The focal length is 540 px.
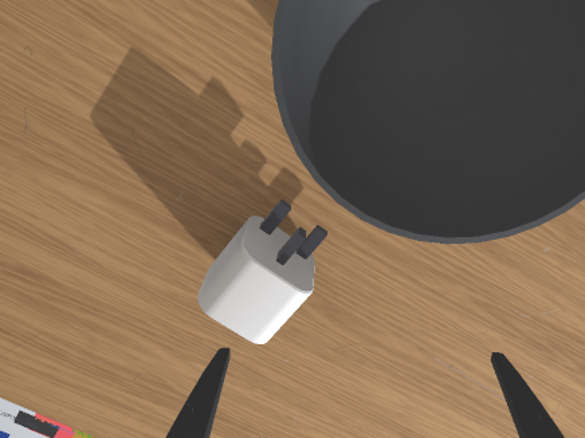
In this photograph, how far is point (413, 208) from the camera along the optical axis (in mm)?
231

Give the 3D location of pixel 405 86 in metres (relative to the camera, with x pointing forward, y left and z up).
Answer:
(0.239, -0.051, 0.060)

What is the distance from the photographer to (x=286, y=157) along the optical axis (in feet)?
0.855

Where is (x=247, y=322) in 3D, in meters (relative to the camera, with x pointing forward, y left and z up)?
(0.249, 0.020, -0.047)

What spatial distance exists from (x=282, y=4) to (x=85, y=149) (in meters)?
0.131

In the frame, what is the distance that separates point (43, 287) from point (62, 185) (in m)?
0.063

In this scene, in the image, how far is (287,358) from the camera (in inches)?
12.27

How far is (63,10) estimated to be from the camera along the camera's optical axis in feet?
0.785

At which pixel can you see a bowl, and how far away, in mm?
(470, 91), 237 mm

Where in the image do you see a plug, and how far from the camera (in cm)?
(260, 276), 23.8 cm

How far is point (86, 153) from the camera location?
267 millimetres

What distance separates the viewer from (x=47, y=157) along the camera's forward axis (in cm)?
26.9

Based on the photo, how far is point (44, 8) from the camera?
24.0 cm

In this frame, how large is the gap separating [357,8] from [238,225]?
4.73 inches

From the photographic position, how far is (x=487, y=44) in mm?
229

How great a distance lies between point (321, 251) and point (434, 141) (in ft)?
0.267
